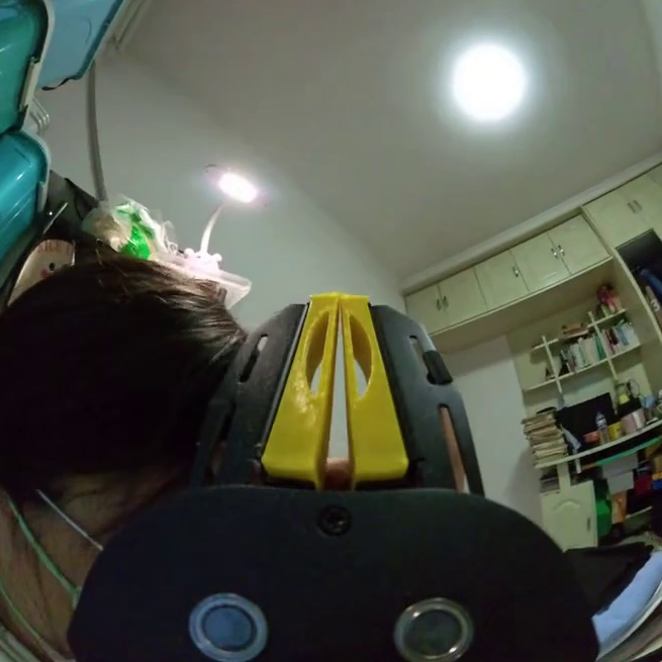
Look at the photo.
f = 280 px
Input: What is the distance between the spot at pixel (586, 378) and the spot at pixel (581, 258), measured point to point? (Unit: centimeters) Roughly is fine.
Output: They're about 166 cm apart.
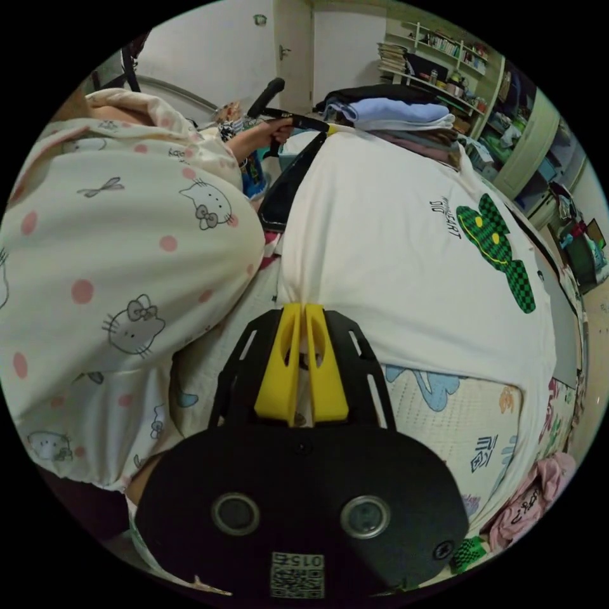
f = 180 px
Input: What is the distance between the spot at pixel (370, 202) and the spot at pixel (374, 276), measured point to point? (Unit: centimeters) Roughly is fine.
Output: They're about 24 cm apart.
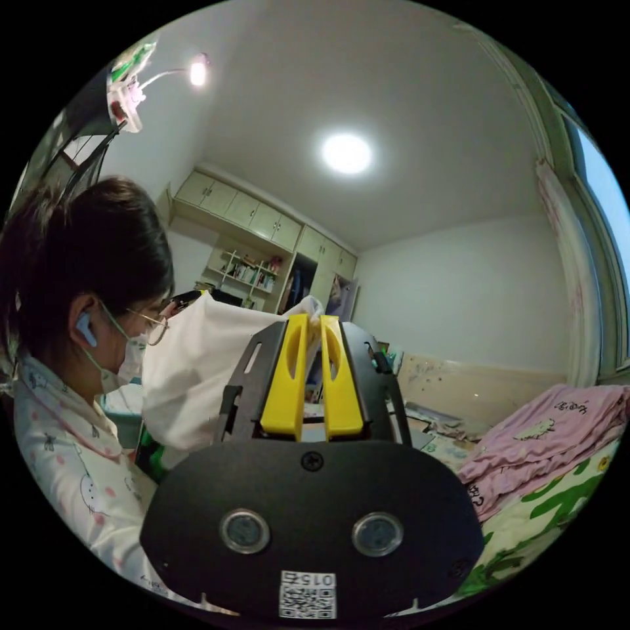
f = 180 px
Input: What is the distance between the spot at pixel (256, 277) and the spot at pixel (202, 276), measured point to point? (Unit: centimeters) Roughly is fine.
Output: They're about 141 cm apart.
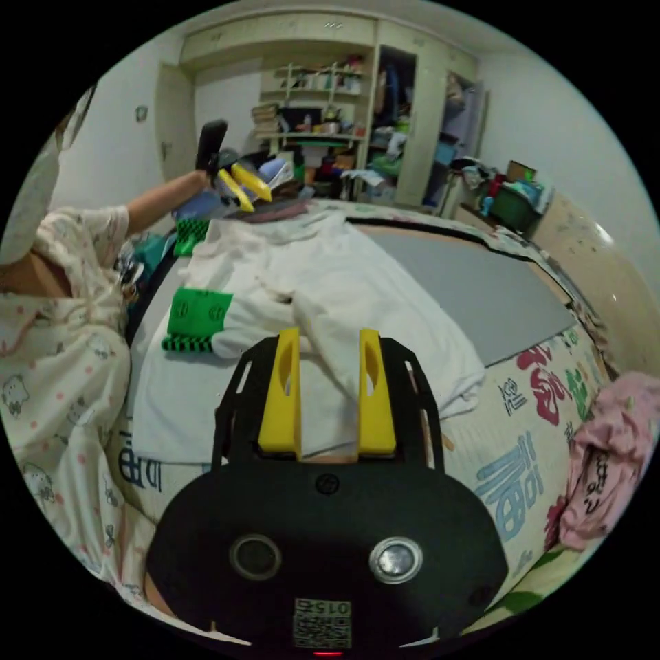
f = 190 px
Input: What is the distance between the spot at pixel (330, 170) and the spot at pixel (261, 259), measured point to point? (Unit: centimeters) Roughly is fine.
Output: They're about 360 cm apart.
